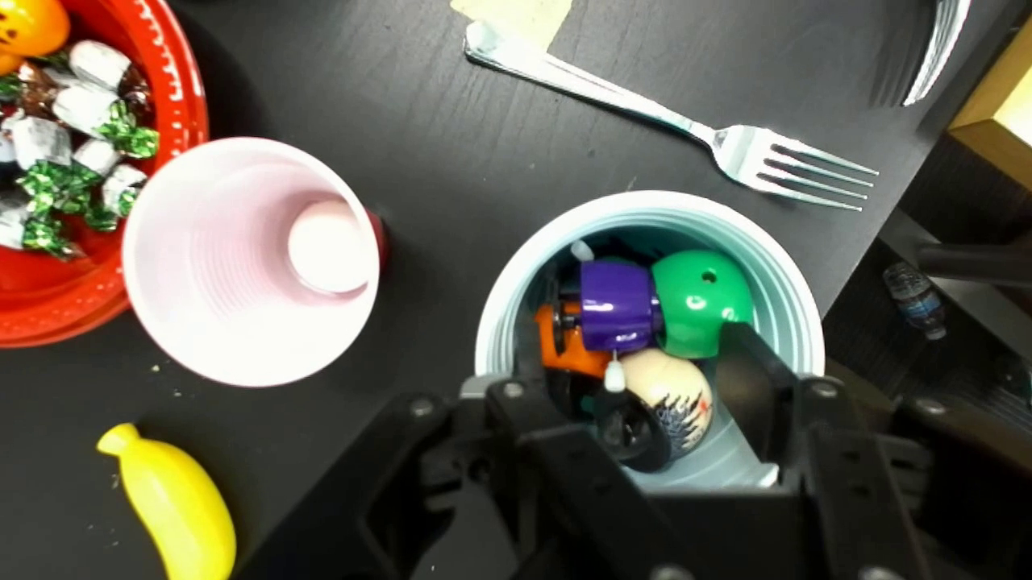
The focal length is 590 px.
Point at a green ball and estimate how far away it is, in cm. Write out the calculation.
Pixel: (701, 293)
Endpoints: (697, 249), (711, 356)
Size in the image = √((711 - 697)² + (356 - 249)²) = 108 px
Actual size ≈ 3.2 cm
Distance from the camera = focal length × actual size / size in the image = 590 × 3.2 / 108 = 17.5 cm
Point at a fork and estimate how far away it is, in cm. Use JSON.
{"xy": [620, 97], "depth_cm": 27.2}
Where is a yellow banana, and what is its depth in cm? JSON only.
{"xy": [181, 507], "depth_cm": 27.1}
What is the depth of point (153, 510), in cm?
26.9
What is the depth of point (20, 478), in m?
0.30
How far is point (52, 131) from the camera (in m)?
0.26
